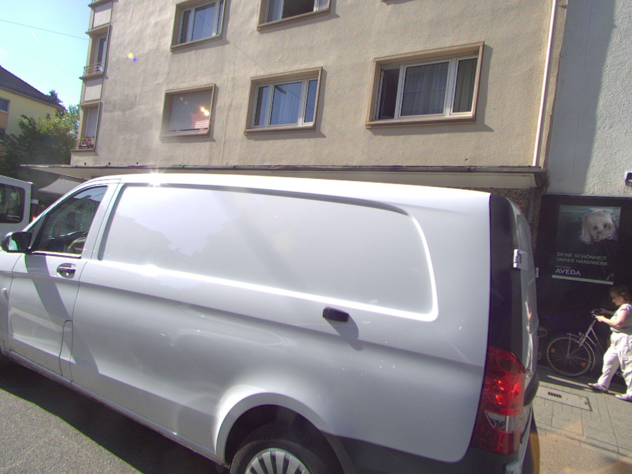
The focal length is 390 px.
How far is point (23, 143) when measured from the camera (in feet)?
117

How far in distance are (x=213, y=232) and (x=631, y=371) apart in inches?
230

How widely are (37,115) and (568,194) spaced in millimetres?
49863

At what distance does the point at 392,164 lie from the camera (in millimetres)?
8220

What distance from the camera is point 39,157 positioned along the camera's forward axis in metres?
36.3

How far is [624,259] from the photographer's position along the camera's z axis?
5890 millimetres

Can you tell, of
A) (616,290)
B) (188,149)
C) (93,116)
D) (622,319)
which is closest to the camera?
(622,319)

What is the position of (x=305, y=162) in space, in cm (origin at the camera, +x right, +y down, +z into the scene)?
(-26, -174, 953)

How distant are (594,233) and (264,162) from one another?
24.0 feet

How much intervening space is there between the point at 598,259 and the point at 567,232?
0.61 meters

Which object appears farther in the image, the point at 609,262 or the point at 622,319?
the point at 609,262

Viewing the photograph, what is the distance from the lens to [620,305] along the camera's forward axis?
5323 millimetres

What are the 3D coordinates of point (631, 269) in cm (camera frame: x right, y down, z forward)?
(489, 49, 585)

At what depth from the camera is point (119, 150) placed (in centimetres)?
1392

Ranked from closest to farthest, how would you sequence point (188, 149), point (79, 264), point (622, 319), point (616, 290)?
1. point (79, 264)
2. point (622, 319)
3. point (616, 290)
4. point (188, 149)

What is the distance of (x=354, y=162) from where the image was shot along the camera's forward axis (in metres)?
8.72

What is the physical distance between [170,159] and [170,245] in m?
10.8

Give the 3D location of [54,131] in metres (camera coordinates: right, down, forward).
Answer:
(-24.41, -9.44, 37.61)

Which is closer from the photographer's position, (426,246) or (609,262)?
(426,246)

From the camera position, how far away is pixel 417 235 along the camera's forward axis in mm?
1588

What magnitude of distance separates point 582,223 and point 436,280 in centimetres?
616

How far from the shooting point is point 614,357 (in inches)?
209
